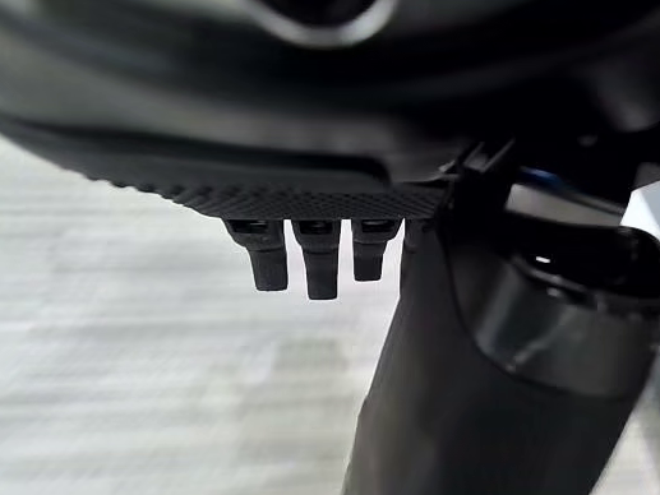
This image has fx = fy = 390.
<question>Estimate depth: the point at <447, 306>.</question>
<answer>3.0 inches</answer>
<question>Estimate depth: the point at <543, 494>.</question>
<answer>2.7 inches</answer>
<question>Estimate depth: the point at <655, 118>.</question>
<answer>2.2 inches</answer>
